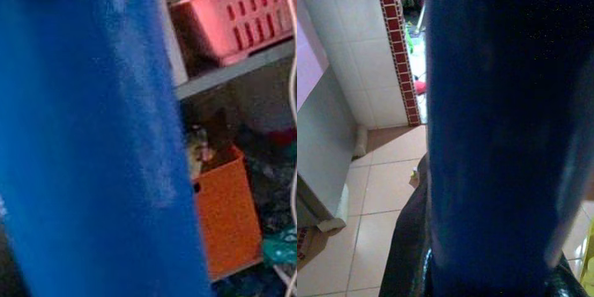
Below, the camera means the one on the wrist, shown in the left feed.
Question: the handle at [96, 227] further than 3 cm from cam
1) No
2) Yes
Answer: 2)

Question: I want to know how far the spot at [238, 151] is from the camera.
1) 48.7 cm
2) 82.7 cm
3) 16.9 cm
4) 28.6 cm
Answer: 2)

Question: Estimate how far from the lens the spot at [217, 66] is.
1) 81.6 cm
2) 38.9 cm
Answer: 1)

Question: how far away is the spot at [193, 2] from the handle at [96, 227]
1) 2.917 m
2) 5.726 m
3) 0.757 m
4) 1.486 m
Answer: 3)

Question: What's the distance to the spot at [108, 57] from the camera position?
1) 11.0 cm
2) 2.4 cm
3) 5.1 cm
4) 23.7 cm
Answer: 3)

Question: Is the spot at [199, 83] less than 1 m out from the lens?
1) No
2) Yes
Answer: 2)

